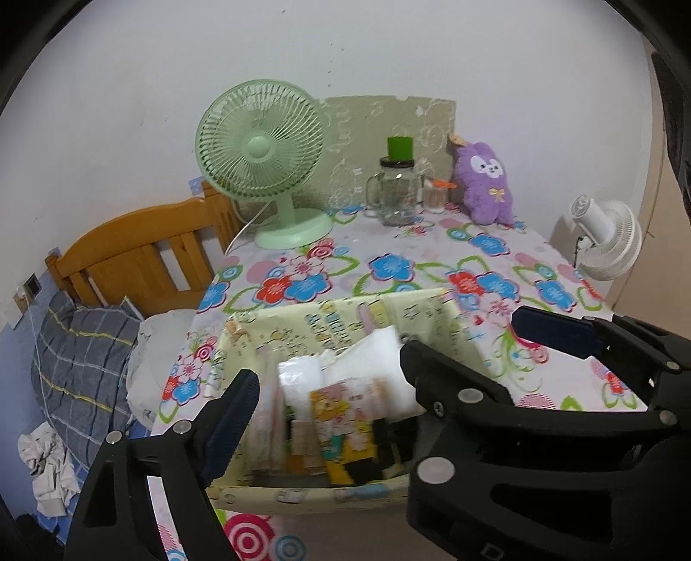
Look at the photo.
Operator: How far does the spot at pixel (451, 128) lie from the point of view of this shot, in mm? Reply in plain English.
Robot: The estimated depth of the spot at pixel (451, 128) from the camera is 516 millimetres.
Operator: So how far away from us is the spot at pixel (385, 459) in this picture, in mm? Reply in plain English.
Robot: The z-distance from the camera to the spot at pixel (385, 459) is 143 millimetres.
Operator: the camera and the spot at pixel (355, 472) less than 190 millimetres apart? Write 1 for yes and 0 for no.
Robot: 1
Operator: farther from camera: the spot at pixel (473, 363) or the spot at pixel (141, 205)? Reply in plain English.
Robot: From the camera's viewpoint, the farther of the spot at pixel (473, 363) and the spot at pixel (141, 205) is the spot at pixel (141, 205).
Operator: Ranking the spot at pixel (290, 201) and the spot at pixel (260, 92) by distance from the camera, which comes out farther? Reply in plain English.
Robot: Ranking the spot at pixel (290, 201) and the spot at pixel (260, 92) by depth, the farther comes out as the spot at pixel (290, 201).
